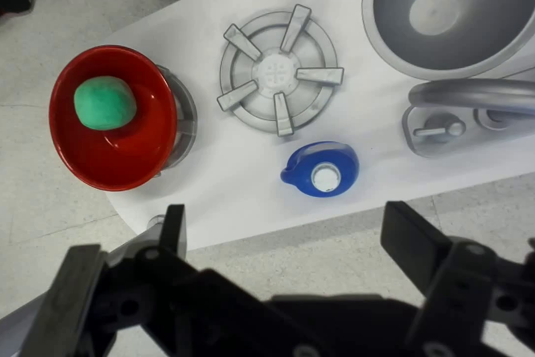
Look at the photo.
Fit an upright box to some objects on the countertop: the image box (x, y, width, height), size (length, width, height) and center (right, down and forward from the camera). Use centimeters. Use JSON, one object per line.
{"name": "blue bottle", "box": [280, 141, 79, 56], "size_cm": [6.6, 4.2, 12.7], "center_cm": [5.0, -1.4, 36.0]}
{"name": "gray stove burner", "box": [217, 5, 127, 132], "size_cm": [12.9, 12.8, 2.6], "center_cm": [0.7, -11.5, 40.3]}

